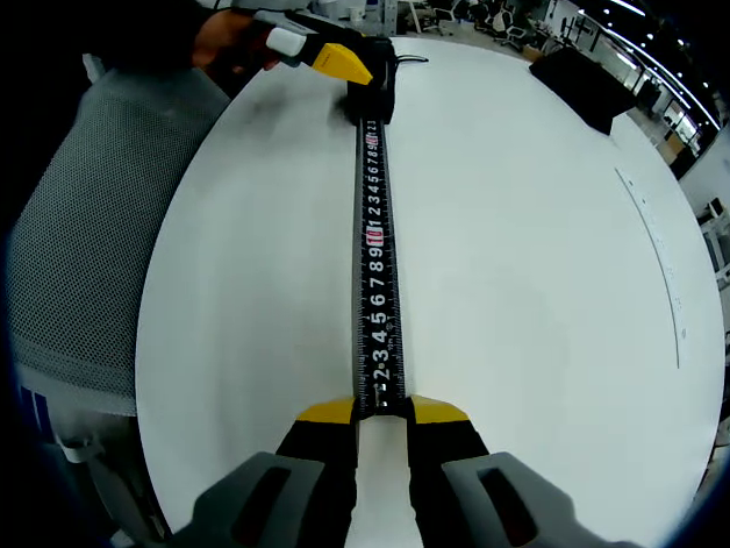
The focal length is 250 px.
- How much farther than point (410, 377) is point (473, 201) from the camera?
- Point (473, 201) is farther by 0.042m.
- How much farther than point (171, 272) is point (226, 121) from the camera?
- Point (226, 121) is farther by 0.086m.
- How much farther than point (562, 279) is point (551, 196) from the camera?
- Point (551, 196) is farther by 0.029m.
